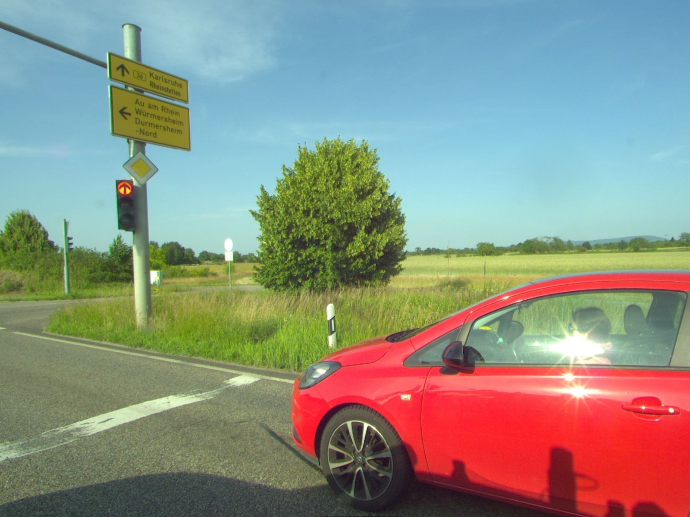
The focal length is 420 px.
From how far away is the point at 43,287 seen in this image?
26111 mm

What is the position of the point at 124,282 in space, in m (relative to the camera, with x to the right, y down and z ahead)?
(-15.20, 1.62, 29.90)

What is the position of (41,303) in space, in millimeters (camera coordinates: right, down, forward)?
(-13056, 1870, 18706)

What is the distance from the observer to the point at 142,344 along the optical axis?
8.58m

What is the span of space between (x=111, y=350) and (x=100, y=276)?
23986 mm

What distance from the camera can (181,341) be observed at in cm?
833

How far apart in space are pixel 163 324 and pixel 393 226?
35.8 ft

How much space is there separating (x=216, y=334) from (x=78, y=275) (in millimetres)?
24449

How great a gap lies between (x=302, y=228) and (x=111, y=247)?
19.4 m

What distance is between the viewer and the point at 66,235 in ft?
77.4

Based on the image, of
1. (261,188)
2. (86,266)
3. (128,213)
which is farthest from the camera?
(86,266)

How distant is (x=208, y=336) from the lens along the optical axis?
28.6ft

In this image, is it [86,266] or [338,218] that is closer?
[338,218]

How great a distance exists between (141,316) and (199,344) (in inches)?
116

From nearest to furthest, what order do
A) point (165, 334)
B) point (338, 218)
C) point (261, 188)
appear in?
1. point (165, 334)
2. point (338, 218)
3. point (261, 188)

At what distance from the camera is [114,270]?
3063 centimetres

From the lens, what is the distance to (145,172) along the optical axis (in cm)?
1052

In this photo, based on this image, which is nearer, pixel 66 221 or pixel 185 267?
pixel 66 221

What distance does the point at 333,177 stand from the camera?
17804 mm

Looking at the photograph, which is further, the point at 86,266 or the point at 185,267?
the point at 185,267

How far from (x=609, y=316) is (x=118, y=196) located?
10360 millimetres

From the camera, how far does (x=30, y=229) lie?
1557 inches

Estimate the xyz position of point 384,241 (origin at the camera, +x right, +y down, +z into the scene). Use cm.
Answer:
(168, -68, 1758)
